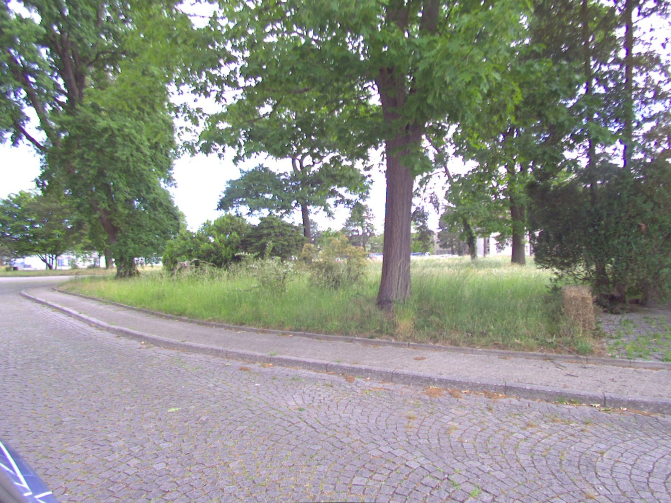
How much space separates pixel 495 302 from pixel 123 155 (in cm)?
1973

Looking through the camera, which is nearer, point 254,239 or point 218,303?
point 218,303

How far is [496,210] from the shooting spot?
3467 cm

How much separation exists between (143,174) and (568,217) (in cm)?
2114

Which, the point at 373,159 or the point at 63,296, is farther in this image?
the point at 63,296

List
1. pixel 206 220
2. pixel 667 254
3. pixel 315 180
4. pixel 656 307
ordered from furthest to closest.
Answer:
1. pixel 315 180
2. pixel 206 220
3. pixel 656 307
4. pixel 667 254

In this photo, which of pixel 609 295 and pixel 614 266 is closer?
pixel 614 266

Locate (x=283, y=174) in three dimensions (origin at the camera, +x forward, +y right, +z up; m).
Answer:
(29.97, -3.70, 5.38)

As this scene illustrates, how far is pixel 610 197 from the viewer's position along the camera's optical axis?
354 inches

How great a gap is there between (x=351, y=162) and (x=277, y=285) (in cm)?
399

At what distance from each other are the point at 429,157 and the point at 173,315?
7631 mm

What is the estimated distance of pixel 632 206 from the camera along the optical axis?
347 inches

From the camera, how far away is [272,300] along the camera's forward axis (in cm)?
1017

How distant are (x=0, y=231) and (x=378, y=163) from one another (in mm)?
62489

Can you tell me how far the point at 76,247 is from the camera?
51.1m

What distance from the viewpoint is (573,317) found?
6.63 m

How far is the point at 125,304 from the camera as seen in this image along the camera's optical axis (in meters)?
13.2

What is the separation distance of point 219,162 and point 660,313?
386 inches

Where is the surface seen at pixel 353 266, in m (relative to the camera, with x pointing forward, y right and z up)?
(13.46, 0.59, -0.46)

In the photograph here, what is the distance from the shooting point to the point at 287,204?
24.4 metres

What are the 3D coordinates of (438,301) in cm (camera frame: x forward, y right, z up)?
(942, 231, -110)

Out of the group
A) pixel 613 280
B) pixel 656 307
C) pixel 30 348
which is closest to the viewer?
pixel 30 348

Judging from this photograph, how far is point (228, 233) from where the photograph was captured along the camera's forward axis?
21.3 meters
